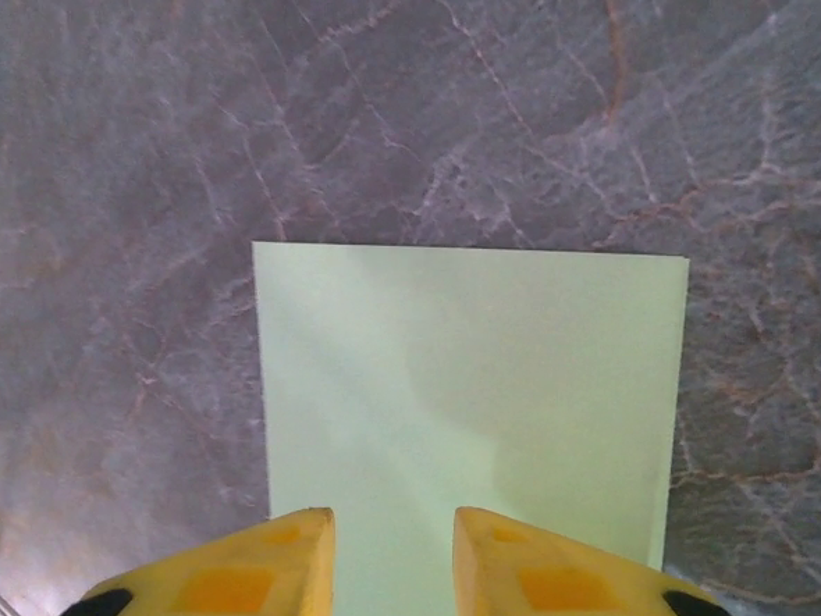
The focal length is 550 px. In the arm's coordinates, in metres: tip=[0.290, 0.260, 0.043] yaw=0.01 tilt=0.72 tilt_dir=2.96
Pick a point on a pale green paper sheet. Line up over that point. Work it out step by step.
Pale green paper sheet: at (441, 378)
Going straight down, the gripper lands at: (471, 475)
Offset right in the picture ≈ -0.009 m
Offset up in the picture ≈ 0.018 m
Picture right, in the arm's axes = (cos(yaw), sin(yaw)) = (cos(0.01), sin(0.01)) = (1.000, 0.010)
Picture up, in the arm's axes = (-sin(yaw), cos(yaw)) = (-0.010, 1.000)
Move = offset right * picture right + offset up * picture up = -0.009 * (1.000, 0.010) + 0.018 * (-0.010, 1.000) = (-0.009, 0.018) m
Goal = tip + move = (0.290, 0.260) + (-0.009, 0.018) = (0.281, 0.278) m
Distance to move = sqrt((-0.009)^2 + 0.018^2) = 0.02012 m
Lined up before moving (within 0.02 m)? 0.02012 >= 0.02, so no
